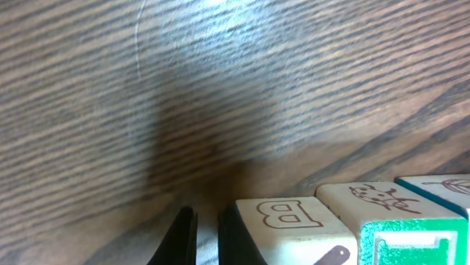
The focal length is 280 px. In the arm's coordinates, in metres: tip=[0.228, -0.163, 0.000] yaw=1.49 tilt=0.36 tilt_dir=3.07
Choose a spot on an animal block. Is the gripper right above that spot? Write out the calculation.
Animal block: pixel (411, 233)
Where the gripper would land: (202, 209)
Offset right in the picture ≈ 0.057 m
Offset up in the picture ≈ 0.007 m, ignoring height (the point only appears below the landing spot because of the viewpoint)
Picture right, in the arm's axes = (cos(yaw), sin(yaw)) = (cos(1.49), sin(1.49)) = (0.081, 0.997)
Picture up, in the arm's axes = (-sin(yaw), cos(yaw)) = (-0.997, 0.081)
Move = offset right × picture right + offset up × picture up = 0.057 × (0.081, 0.997) + 0.007 × (-0.997, 0.081) = (-0.002, 0.057) m
Target = tip + move = (0.228, -0.163) + (-0.002, 0.057) = (0.226, -0.106) m
Length of the move = √((-0.002)² + 0.057²) = 0.057 m
Lined up (within 0.02 m)? 0.057 ≥ 0.02, so no
